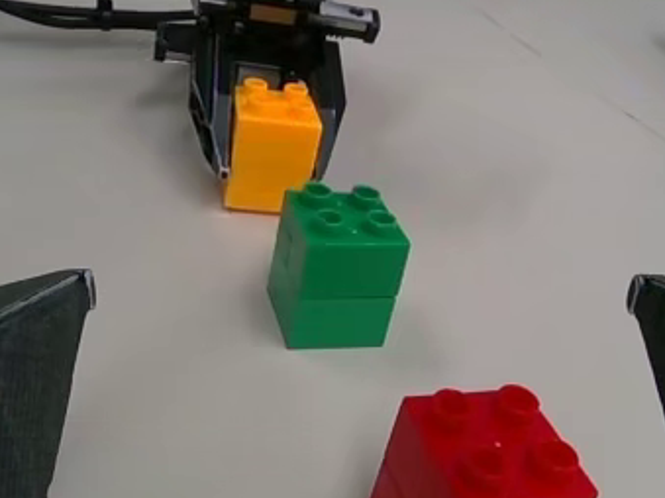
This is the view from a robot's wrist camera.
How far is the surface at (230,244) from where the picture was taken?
268 mm
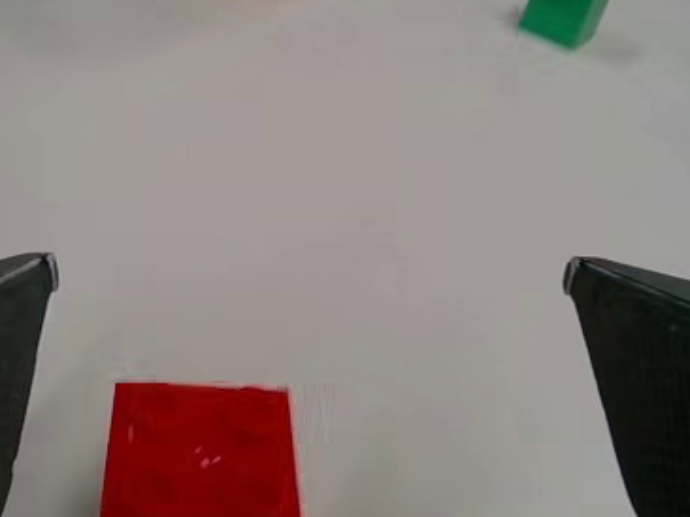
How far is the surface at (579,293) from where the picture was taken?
104 mm
